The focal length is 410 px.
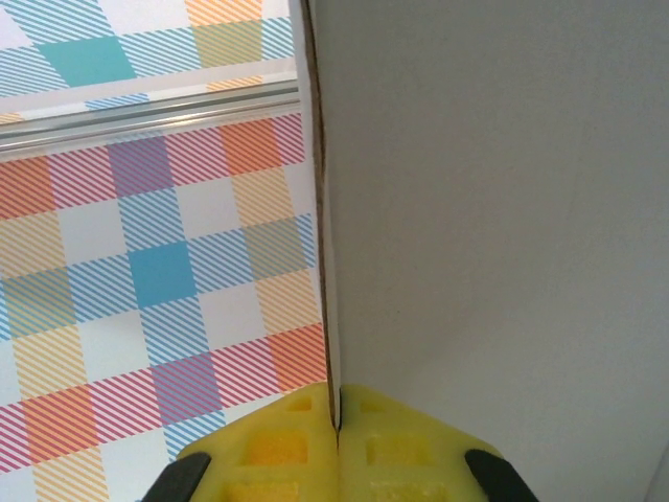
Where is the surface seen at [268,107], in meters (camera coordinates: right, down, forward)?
(-0.102, -0.240, 0.678)

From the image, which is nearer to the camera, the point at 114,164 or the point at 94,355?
the point at 94,355

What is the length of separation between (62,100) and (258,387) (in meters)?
0.50

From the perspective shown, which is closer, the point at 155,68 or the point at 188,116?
the point at 155,68

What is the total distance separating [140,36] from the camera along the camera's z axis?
49.2 centimetres

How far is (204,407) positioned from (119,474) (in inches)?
5.62

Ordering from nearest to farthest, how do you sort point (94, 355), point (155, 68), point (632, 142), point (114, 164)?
1. point (632, 142)
2. point (155, 68)
3. point (94, 355)
4. point (114, 164)

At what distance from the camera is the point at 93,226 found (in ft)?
2.03

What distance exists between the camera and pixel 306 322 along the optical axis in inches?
25.39

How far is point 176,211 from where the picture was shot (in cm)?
64.0

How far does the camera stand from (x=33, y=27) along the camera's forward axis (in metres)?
0.44

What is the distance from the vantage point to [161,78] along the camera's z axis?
1.909ft

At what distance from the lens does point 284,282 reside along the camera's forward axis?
0.65 meters

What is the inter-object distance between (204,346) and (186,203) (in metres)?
0.22

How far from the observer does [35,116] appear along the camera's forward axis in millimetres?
592

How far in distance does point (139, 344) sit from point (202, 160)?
299 millimetres

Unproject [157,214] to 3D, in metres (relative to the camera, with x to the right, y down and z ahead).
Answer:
(-0.267, -0.058, 0.635)
